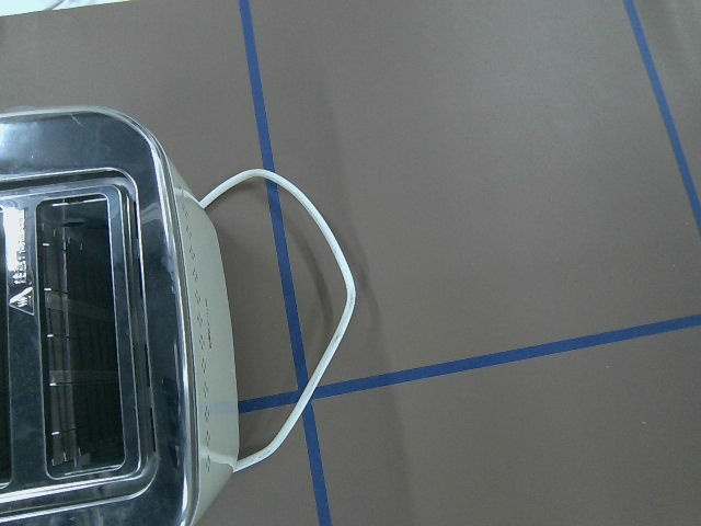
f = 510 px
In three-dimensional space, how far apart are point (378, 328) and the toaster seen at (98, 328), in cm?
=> 22.3 cm
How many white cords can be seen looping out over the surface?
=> One
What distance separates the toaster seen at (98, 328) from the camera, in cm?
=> 34.3 cm
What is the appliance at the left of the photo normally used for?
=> Toasting bread
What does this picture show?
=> A white toaster with a shiny metallic top and a white cord sits on a grey-brown surface marked with blue lines.
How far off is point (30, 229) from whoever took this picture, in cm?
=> 26.8 cm
